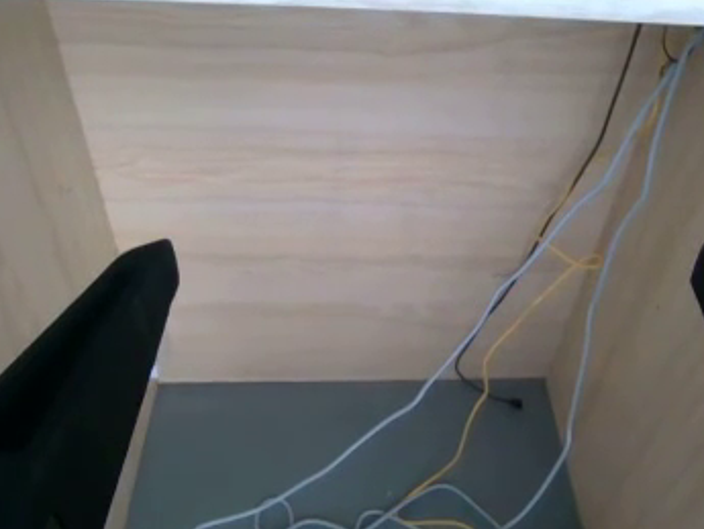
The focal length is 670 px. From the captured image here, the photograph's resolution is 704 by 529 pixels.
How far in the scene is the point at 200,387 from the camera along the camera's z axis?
1.267m

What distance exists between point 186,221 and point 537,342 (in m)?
0.635

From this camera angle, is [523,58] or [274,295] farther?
[274,295]

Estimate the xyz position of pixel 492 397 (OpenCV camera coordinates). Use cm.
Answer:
(26.0, 24.6, 124.0)

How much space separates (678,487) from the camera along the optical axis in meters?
0.818

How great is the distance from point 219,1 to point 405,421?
1.009 m

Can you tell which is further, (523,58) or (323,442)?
(323,442)

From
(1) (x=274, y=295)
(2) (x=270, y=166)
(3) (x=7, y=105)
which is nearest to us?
(3) (x=7, y=105)

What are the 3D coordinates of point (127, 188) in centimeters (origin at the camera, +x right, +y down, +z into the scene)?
(-30.7, -10.2, 97.5)

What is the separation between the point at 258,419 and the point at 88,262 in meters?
0.436

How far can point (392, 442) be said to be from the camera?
118.8cm

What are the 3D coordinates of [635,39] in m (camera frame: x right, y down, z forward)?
(0.343, -0.269, 0.822)

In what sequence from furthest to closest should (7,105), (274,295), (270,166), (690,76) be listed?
(274,295), (270,166), (690,76), (7,105)

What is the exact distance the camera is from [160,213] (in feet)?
3.297

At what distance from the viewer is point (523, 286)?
3.633 feet

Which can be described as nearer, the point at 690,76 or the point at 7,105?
the point at 7,105

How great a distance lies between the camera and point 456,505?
1.113 m

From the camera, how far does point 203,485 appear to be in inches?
44.94

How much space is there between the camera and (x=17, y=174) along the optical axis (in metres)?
0.737

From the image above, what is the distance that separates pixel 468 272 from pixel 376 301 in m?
0.158

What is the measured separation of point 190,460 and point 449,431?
0.447 m

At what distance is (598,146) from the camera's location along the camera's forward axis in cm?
91.6

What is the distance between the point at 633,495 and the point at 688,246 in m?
0.368
